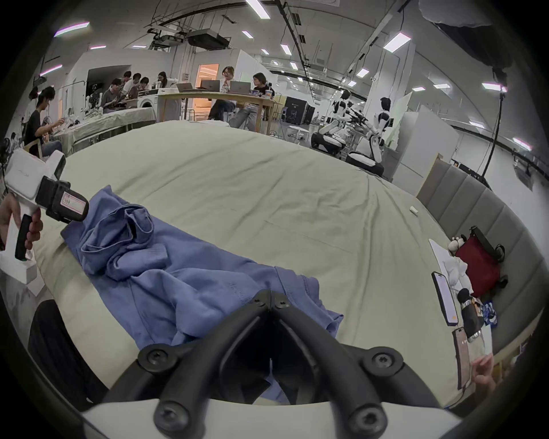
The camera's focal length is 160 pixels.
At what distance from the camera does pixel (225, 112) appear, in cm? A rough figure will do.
About 223 cm.
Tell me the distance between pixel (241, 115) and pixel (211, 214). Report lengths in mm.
About 2637 mm, straight-line.
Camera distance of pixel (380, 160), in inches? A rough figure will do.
93 in from the camera.
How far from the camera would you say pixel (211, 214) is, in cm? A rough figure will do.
28 cm.
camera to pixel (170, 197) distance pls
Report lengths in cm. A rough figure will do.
The camera is 28 cm from pixel (170, 197).
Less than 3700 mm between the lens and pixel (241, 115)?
yes
